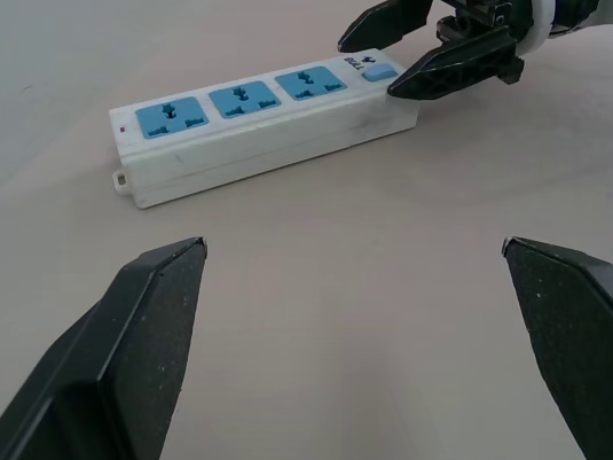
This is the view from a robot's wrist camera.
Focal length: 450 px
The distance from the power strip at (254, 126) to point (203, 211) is 5.3 cm.
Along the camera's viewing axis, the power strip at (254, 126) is 24.0 cm out.
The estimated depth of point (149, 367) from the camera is 6.9 cm.
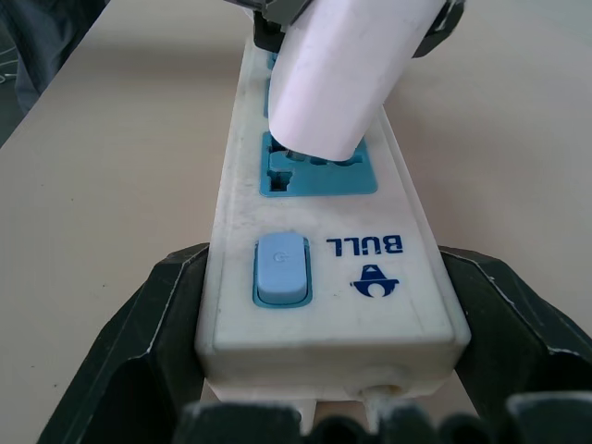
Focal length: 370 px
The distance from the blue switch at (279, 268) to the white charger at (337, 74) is 4.2 cm.
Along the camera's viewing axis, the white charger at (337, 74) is 7.6 cm out.
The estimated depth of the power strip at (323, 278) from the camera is 8.0 cm.
